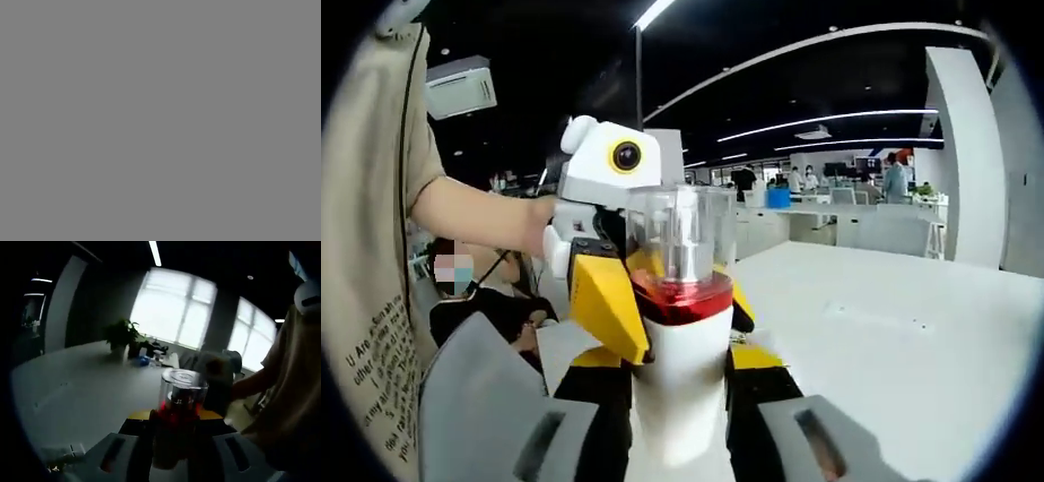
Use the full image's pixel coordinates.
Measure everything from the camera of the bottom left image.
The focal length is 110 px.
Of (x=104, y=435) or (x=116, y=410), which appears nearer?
(x=104, y=435)

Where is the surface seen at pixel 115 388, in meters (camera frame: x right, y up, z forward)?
(-0.275, -0.118, 0.473)

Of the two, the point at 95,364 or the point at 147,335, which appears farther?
the point at 147,335

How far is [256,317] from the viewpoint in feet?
6.210

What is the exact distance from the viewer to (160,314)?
80.80 inches

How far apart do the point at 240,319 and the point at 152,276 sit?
2.250 m

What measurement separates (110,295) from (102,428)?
163.6 centimetres

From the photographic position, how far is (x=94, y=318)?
101.5cm

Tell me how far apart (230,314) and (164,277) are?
1706 mm

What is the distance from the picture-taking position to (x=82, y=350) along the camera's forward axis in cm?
75.5

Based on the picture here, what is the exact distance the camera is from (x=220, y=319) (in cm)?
199.4

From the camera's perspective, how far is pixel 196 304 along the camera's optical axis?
1967mm

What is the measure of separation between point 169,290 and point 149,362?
5.953ft

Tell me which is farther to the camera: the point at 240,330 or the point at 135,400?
the point at 240,330

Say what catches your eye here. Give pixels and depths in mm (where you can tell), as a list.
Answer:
- broad white desk (75,387)
- potted plant (120,336): 811 mm

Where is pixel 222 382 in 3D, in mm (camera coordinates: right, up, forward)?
(86, -29, 158)

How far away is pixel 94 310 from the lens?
95.6 cm

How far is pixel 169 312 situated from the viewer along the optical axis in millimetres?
2043
